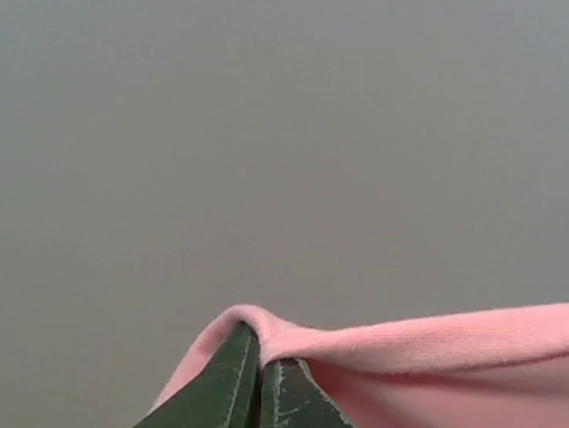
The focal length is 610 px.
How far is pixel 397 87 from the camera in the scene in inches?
19.76

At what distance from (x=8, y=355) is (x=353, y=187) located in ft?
1.071

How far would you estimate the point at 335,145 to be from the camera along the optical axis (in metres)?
0.510

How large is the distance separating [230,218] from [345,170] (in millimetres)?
108

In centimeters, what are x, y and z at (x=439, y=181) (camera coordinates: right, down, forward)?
(14.6, -3.1, 57.1)

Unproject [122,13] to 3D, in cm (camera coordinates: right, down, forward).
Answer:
(-10.5, -13.0, 40.0)

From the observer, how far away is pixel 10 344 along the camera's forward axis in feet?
1.639

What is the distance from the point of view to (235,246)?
528 millimetres

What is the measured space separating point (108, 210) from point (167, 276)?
0.083 metres

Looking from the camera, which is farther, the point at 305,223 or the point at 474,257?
the point at 474,257

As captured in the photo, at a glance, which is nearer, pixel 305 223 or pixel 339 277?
pixel 305 223

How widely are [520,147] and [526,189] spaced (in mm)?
56

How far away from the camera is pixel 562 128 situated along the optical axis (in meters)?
0.593

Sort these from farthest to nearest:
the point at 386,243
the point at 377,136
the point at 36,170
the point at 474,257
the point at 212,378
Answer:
the point at 474,257 > the point at 386,243 > the point at 377,136 > the point at 36,170 > the point at 212,378

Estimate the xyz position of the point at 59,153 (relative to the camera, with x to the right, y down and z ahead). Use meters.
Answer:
(-0.159, -0.043, 0.433)

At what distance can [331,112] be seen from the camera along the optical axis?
1.615 ft

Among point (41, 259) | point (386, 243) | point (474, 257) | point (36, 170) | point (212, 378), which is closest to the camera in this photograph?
point (212, 378)

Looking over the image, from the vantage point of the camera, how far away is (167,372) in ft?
1.891

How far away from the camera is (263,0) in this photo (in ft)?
1.405

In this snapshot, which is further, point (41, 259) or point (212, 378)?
point (41, 259)

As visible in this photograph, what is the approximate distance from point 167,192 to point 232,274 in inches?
4.19

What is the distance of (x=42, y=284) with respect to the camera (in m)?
0.480

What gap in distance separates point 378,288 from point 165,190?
0.256 meters
